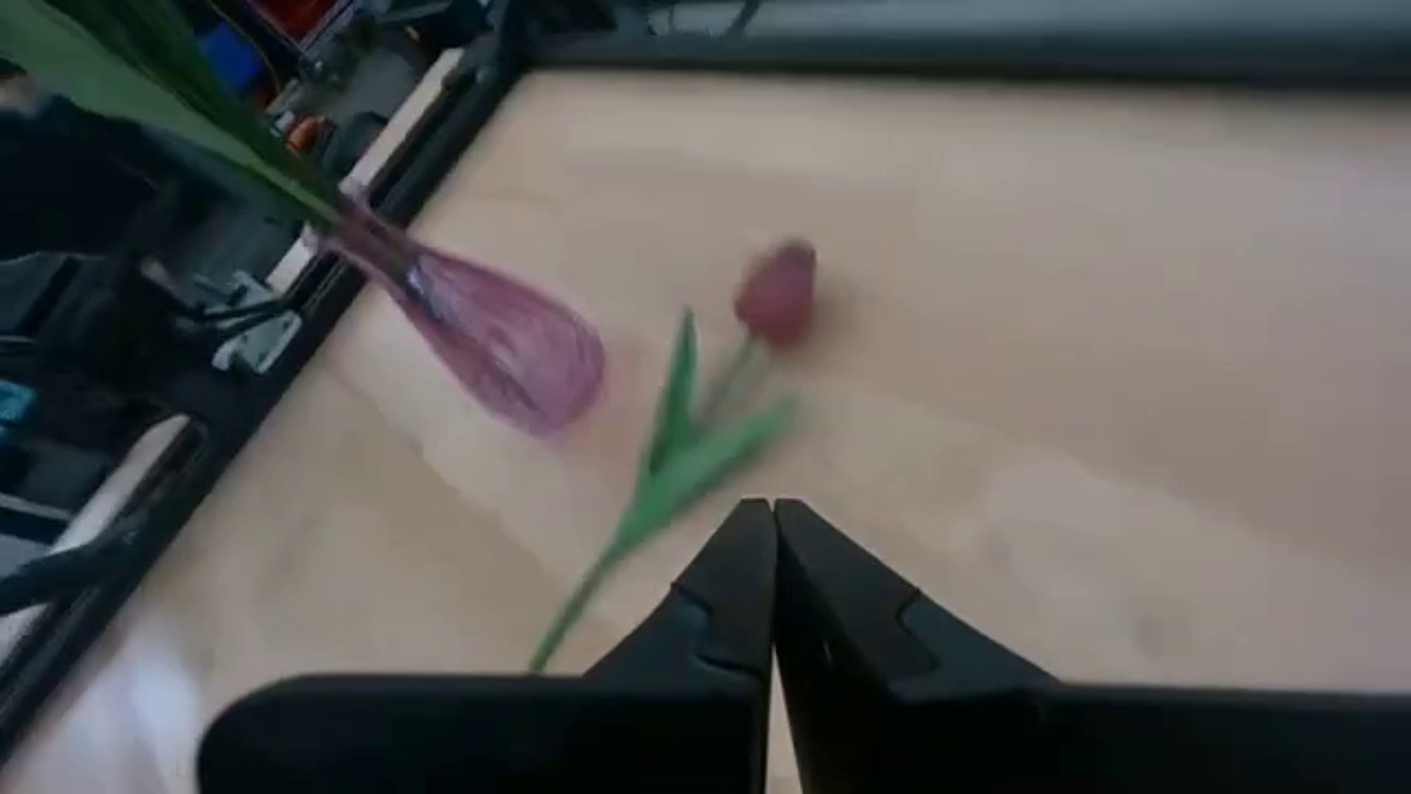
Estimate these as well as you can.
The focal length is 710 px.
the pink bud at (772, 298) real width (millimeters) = 31
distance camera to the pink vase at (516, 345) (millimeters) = 334
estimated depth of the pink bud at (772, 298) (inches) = 11.9
